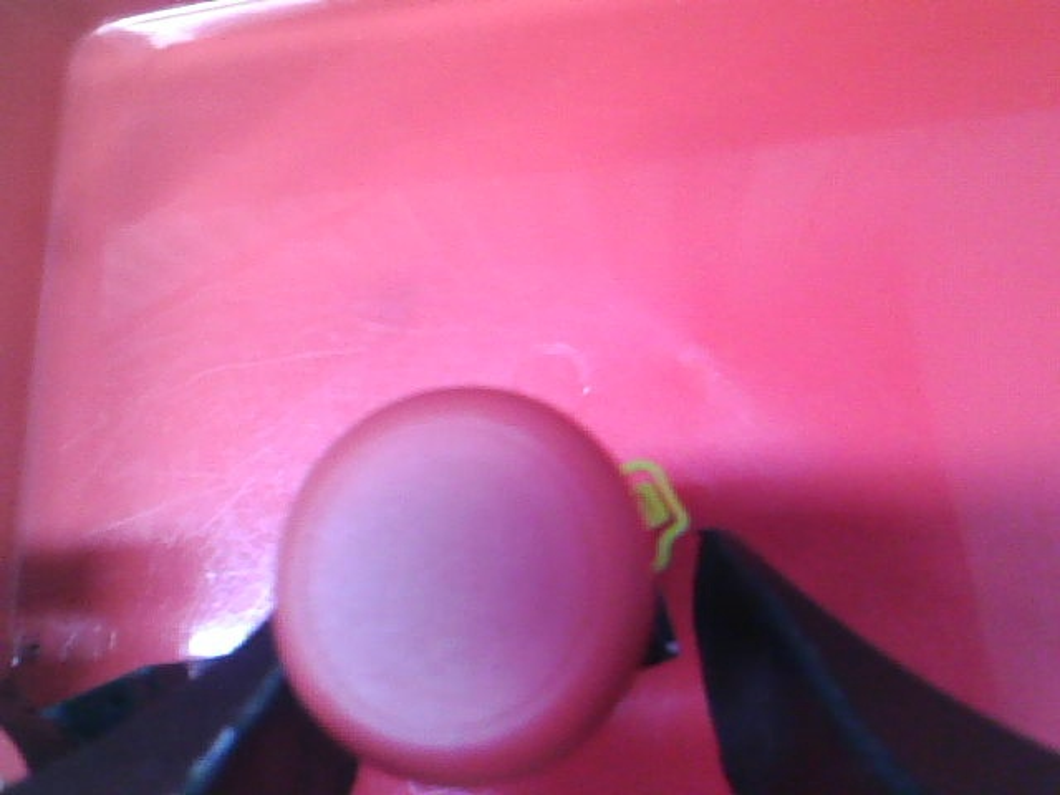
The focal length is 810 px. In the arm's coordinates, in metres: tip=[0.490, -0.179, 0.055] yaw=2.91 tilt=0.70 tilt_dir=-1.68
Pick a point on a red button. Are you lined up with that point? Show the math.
Red button: pixel (466, 588)
Spot straight below the gripper: (546, 602)
Offset right in the image ≈ -0.003 m
Offset up in the image ≈ -0.002 m
Image right, in the arm's axes = (cos(yaw), sin(yaw)) = (cos(2.91), sin(2.91)) = (-0.973, 0.230)
Image up, in the arm's axes = (-sin(yaw), cos(yaw)) = (-0.230, -0.973)
Move = offset right * image right + offset up * image up = -0.003 * (-0.973, 0.230) + (-0.002) * (-0.230, -0.973) = (0.003, 0.001) m
New position = tip + move = (0.490, -0.179) + (0.003, 0.001) = (0.493, -0.178) m
Length of the move = sqrt(0.003^2 + 0.001^2) = 0.003 m
Lined up (within 0.02 m)? 0.003 < 0.02, so yes
